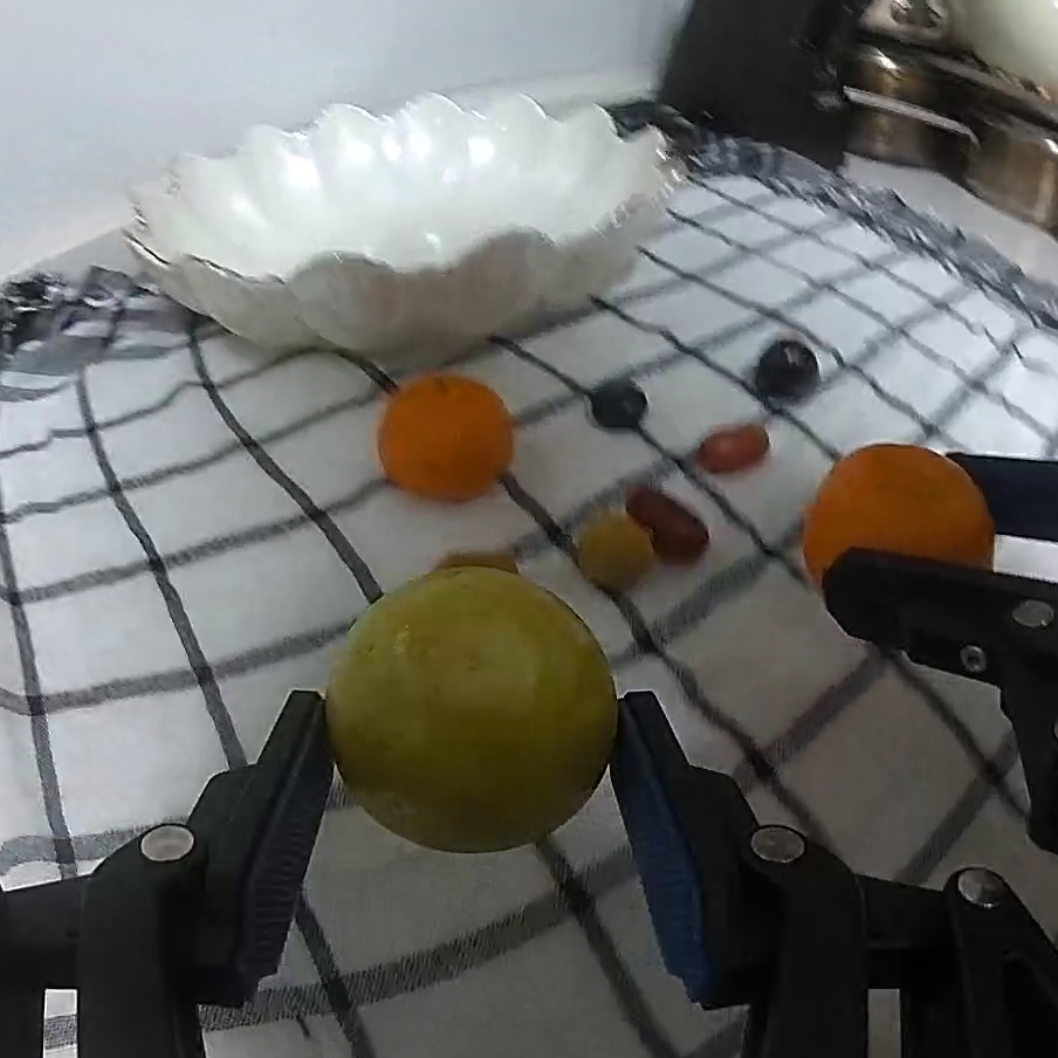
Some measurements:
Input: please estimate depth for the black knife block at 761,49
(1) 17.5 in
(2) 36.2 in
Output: 1
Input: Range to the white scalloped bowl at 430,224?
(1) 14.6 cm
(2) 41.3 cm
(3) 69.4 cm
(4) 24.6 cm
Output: 2
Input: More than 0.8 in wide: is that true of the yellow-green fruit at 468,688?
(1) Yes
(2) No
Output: 1
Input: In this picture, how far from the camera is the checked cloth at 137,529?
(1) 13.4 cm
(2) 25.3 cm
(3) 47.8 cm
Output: 2
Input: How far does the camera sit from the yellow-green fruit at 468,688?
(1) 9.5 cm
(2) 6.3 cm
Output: 1
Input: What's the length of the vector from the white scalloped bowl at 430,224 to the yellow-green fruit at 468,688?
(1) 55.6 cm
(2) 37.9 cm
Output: 2
